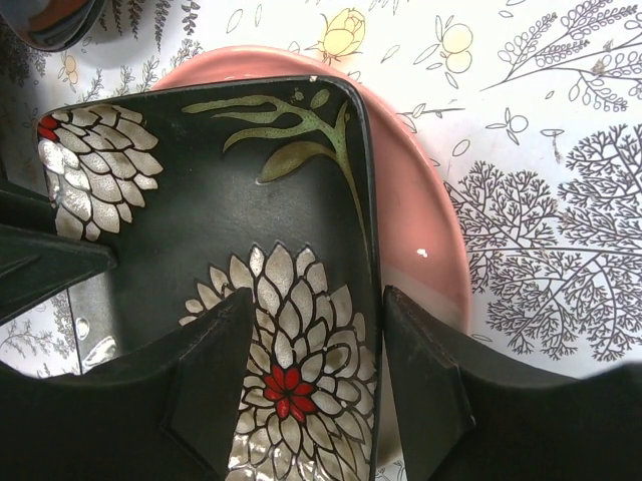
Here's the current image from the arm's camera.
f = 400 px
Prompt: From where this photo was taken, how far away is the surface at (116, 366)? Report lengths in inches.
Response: It's about 3.0 inches away.

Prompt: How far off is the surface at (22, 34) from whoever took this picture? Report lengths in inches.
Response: Somewhere near 7.8 inches.

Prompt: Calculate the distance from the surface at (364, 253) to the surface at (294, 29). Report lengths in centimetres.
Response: I get 9.9 centimetres.

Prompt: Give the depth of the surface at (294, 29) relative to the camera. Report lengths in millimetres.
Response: That's 164 millimetres.

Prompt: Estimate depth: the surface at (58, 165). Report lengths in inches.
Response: About 8.4 inches from the camera.

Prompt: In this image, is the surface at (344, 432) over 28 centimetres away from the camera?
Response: No.

